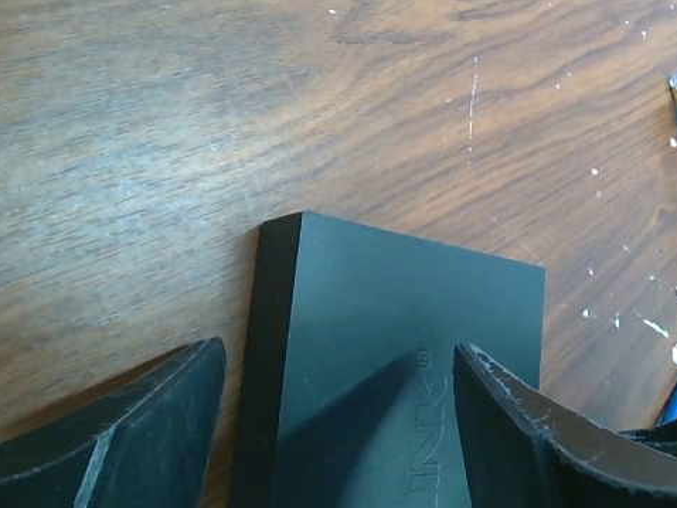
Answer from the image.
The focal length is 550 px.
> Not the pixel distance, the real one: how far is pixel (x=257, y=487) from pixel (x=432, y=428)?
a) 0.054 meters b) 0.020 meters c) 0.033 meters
a) 0.054 meters
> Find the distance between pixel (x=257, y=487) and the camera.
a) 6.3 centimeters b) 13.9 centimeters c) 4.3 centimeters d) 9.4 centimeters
b) 13.9 centimeters
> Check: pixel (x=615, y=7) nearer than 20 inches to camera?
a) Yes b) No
a) Yes
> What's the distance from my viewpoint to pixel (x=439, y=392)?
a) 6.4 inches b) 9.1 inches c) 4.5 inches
a) 6.4 inches
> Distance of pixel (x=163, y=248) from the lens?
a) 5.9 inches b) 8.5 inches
a) 5.9 inches
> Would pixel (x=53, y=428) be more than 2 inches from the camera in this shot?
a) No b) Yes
b) Yes
